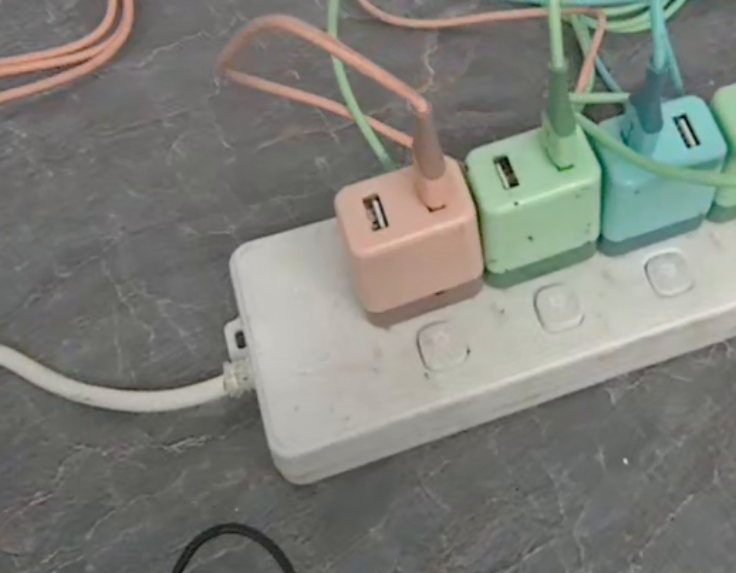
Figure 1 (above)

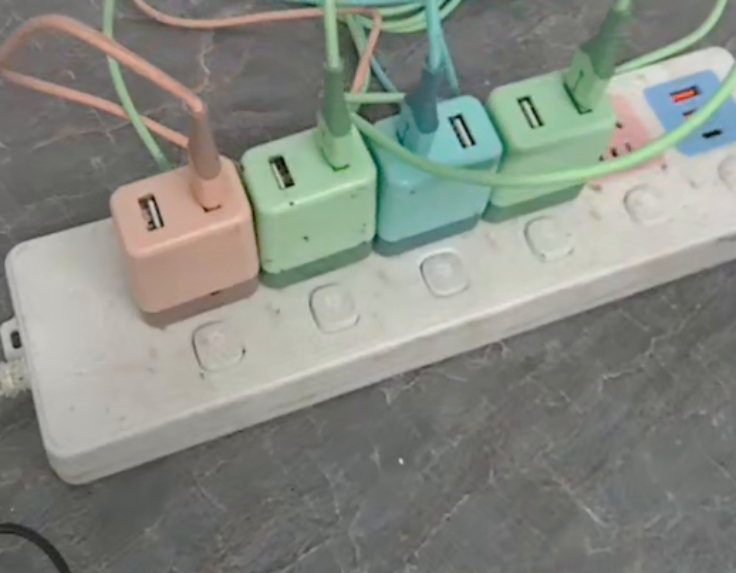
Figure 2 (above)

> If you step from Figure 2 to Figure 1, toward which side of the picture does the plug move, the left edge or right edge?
right edge
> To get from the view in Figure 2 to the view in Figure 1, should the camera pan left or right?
left
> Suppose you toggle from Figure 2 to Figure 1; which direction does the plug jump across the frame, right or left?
right
